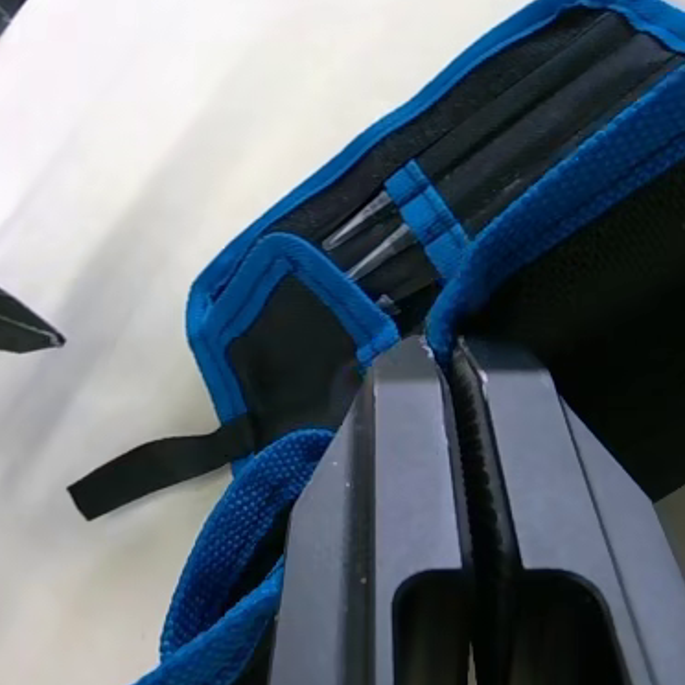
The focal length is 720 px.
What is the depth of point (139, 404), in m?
0.254
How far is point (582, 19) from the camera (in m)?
0.195
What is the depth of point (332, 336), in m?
0.195
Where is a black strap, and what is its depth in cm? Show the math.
Position in the image: (153, 464)
Edges: (153, 440), (171, 484)
Apparent size = √((171 − 153)² + (484 − 440)²) = 48 px
Physical size ≈ 1.6 cm
Distance = focal length × physical size ÷ apparent size = 720 × 1.6 ÷ 48 = 24.0 cm
